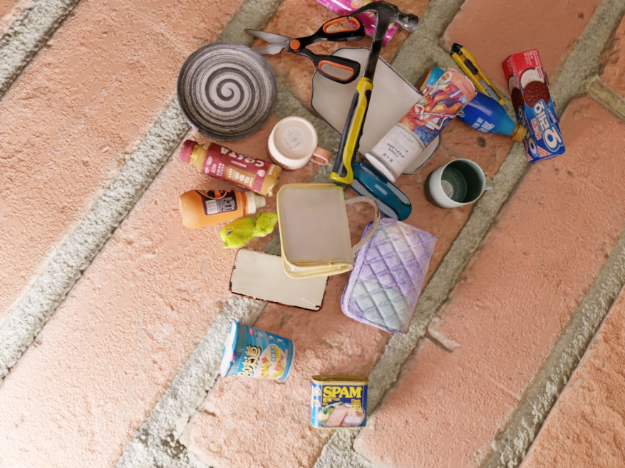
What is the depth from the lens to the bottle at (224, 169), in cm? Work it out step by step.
Edge pixels: (180, 149), (278, 182)
True span across the view ~ 18.0 cm
Apparent span = sqrt((278 - 180)**2 + (182 - 149)**2) = 103 px
Focal length ~ 650 px
Distance = focal length * true span / apparent span = 650 * 18.0 / 103 = 113.6 cm
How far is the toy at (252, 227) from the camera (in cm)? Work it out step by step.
Edge pixels: (221, 239), (277, 215)
True span across the view ~ 10.5 cm
Apparent span = sqrt((277 - 221)**2 + (239 - 215)**2) = 61 px
Distance = focal length * true span / apparent span = 650 * 10.5 / 61 = 111.9 cm
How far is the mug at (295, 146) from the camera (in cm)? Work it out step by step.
Edge pixels: (268, 152), (329, 152)
True span across the view ~ 10.7 cm
Apparent span = 329 - 268 = 61 px
Distance = focal length * true span / apparent span = 650 * 10.7 / 61 = 114.0 cm
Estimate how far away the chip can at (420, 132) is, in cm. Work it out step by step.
Edge pixels: (465, 76), (377, 170)
True span across the view ~ 22.5 cm
Apparent span = sqrt((465 - 377)**2 + (170 - 76)**2) = 129 px
Distance = focal length * true span / apparent span = 650 * 22.5 / 129 = 113.4 cm
